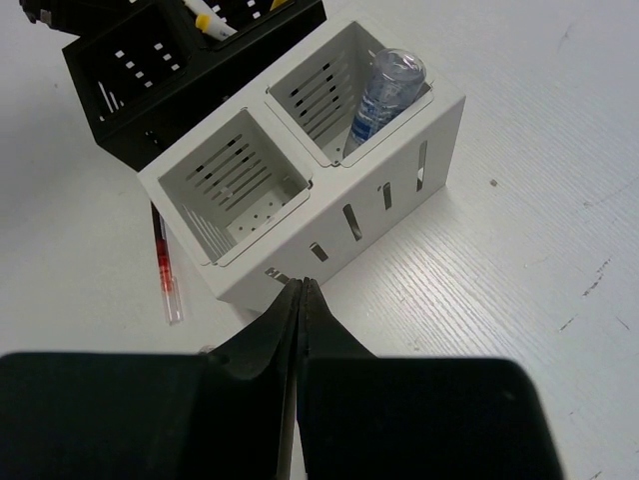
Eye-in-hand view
Is point x=169, y=170 nearer the camera than point x=77, y=248, or is it the reverse? Tell me briefly.
=> Comparing point x=169, y=170 with point x=77, y=248, the nearer to the camera is point x=169, y=170.
Out of point x=379, y=223 and point x=124, y=268, which is closer in? Tell me briefly.
=> From the camera's viewpoint, the closer of point x=379, y=223 and point x=124, y=268 is point x=379, y=223.
depth of point x=512, y=107
Measure in centimeters. Tell me briefly.
=> In camera coordinates, point x=512, y=107 has a depth of 35.4 centimeters.
i need the depth for point x=578, y=195
Measure in centimeters. Tell me briefly.
=> The depth of point x=578, y=195 is 32.2 centimeters.
Tell me how far into the scene point x=486, y=253 sits, measured from the camera. Measure in centimeters. Tell me briefly.
=> Point x=486, y=253 has a depth from the camera of 32.5 centimeters.
How far is point x=512, y=107 to point x=379, y=223, in centimeters? Tell me briefly.
=> Point x=379, y=223 lies at a distance from point x=512, y=107 of about 17.3 centimeters.
Q: distance between point x=77, y=248 and point x=169, y=170, in centimeters? Tell me briefly.
=> The distance of point x=77, y=248 from point x=169, y=170 is about 23.2 centimeters.
